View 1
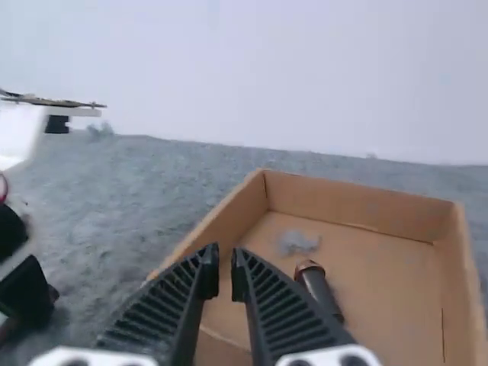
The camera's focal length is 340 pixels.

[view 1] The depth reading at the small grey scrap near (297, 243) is 0.25 m.
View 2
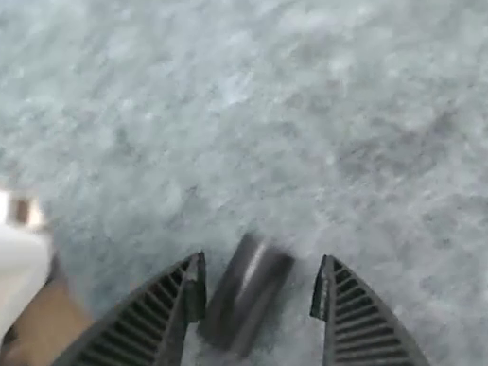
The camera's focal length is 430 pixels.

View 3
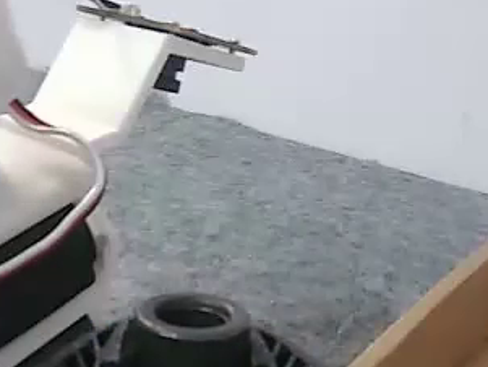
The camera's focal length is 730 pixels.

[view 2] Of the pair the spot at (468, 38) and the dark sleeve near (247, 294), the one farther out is the spot at (468, 38).
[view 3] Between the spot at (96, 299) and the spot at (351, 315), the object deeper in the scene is the spot at (351, 315).
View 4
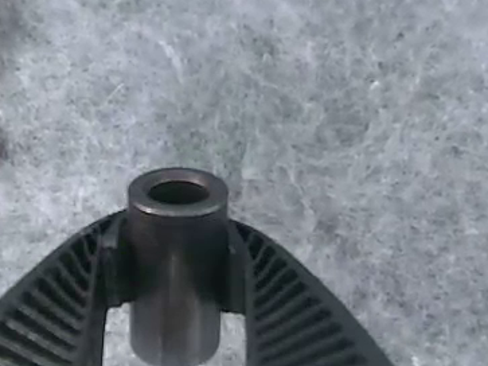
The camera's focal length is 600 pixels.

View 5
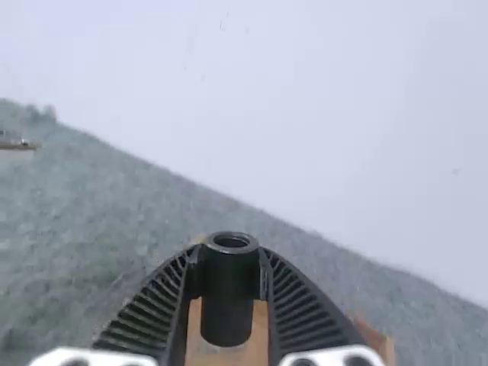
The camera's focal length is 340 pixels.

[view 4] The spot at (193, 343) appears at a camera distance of 0.12 m.
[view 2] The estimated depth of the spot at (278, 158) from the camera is 0.15 m.
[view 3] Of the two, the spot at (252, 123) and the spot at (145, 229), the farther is the spot at (252, 123).
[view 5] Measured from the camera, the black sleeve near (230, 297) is 0.11 m away.
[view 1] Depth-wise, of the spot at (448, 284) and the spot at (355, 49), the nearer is the spot at (448, 284).
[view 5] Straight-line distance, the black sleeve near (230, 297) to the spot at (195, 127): 0.29 m.
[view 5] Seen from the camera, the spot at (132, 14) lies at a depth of 0.35 m.
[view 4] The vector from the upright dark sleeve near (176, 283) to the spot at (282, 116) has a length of 0.05 m.
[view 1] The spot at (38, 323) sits 0.20 m from the camera.
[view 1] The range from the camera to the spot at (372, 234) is 0.27 m.
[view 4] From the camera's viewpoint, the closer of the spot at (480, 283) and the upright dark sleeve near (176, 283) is the upright dark sleeve near (176, 283).
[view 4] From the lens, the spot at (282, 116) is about 0.15 m away.
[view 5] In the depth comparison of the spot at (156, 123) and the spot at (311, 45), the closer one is the spot at (311, 45).
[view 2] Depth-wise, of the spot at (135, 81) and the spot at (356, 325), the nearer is the spot at (356, 325).
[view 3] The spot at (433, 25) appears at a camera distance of 0.40 m.
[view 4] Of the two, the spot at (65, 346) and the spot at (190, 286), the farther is the spot at (190, 286).
